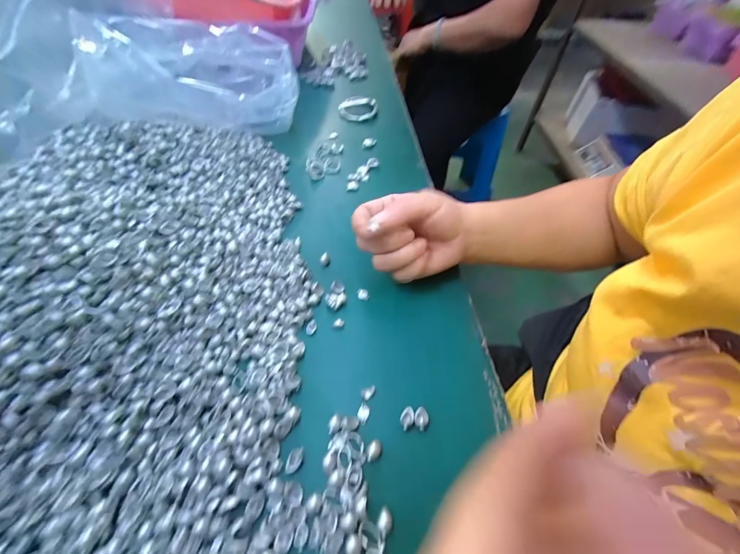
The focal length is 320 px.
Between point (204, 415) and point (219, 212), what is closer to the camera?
point (204, 415)

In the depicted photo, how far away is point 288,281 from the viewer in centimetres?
30.1

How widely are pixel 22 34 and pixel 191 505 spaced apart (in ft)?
1.631

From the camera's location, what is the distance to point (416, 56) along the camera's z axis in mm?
787

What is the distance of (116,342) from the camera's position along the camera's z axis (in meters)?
0.240

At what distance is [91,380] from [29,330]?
0.053m

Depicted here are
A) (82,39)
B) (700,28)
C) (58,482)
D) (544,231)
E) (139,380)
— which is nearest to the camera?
(58,482)

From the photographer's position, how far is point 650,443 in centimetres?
16.3

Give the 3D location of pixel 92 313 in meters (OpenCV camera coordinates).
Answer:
(-0.206, 0.027, 0.240)

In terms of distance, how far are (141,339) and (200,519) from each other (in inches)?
5.29

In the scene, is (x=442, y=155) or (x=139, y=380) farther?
(x=442, y=155)

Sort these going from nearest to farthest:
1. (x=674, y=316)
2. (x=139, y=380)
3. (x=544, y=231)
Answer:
(x=674, y=316) < (x=139, y=380) < (x=544, y=231)

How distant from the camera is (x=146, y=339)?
24.9 centimetres

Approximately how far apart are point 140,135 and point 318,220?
8.42 inches

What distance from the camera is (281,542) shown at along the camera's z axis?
190 mm

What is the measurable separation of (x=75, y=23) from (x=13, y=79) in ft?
0.270

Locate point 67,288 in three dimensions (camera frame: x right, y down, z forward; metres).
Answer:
(-0.224, 0.009, 0.239)

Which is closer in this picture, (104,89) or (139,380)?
(139,380)

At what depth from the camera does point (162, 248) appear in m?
0.286

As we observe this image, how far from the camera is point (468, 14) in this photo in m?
0.673

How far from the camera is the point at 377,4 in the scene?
0.753m

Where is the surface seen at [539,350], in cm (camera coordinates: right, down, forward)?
(17.8, 7.7, 33.7)

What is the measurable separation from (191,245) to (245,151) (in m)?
0.180
